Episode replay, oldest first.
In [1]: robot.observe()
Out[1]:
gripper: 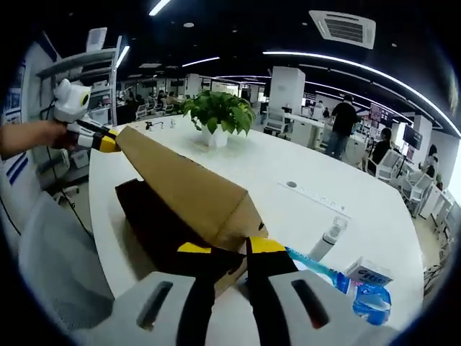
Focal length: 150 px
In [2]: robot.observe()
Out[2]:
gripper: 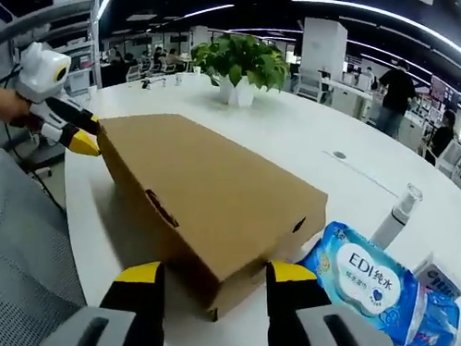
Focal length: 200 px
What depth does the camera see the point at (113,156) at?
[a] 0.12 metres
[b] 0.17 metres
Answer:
[b]
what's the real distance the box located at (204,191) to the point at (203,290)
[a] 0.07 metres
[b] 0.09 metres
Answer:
[a]
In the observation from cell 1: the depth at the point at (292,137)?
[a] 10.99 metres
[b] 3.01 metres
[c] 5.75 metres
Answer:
[b]
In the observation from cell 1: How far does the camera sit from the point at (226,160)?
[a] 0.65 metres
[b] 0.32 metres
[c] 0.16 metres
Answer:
[a]
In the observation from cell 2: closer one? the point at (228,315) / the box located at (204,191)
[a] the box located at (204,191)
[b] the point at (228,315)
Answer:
[a]
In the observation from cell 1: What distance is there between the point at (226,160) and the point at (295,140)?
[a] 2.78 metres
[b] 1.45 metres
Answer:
[a]
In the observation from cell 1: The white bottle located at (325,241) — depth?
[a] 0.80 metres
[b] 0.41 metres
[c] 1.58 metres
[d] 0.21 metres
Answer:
[d]
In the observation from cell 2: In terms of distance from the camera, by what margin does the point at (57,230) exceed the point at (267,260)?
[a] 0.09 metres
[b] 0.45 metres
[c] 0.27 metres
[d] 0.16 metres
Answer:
[a]
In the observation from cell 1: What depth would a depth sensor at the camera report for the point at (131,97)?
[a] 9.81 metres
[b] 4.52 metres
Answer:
[b]
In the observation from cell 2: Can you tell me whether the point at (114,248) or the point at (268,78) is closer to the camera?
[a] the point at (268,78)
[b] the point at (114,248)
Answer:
[b]
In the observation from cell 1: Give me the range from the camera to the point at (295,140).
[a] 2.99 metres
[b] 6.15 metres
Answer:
[a]
